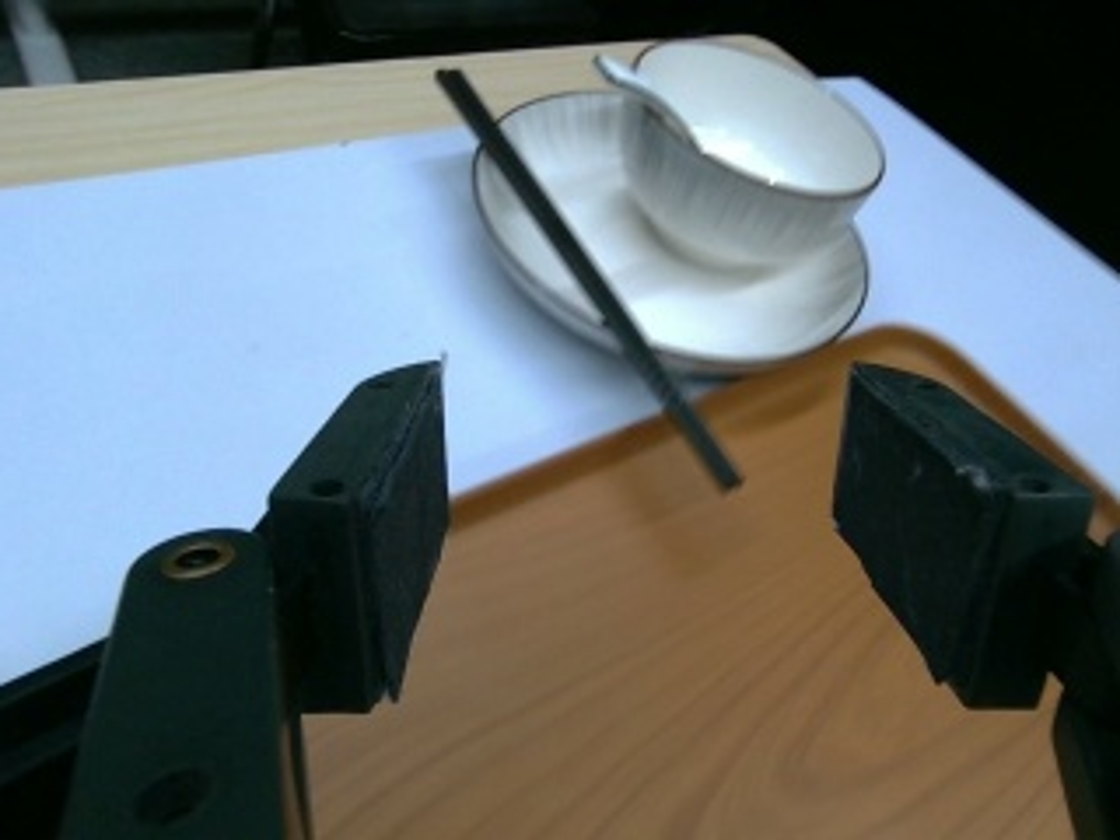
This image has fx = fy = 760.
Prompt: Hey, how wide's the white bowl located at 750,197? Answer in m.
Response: 0.107 meters

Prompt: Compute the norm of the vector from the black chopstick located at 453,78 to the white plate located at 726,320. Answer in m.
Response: 0.162 meters

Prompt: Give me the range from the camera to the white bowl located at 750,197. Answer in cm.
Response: 28.9 centimeters

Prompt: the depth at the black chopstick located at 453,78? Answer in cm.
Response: 33.6 centimeters

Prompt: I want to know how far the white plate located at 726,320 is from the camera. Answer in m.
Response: 0.331 meters

